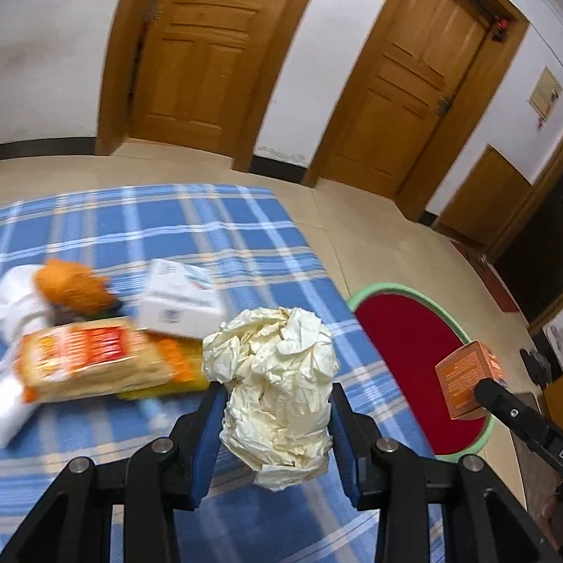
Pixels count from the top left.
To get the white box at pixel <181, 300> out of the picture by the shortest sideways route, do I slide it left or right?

Left.

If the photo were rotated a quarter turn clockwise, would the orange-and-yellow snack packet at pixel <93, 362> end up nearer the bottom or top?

Top.

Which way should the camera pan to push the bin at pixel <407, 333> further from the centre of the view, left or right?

Left.

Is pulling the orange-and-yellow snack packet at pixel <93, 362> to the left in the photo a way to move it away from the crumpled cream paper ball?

Yes.

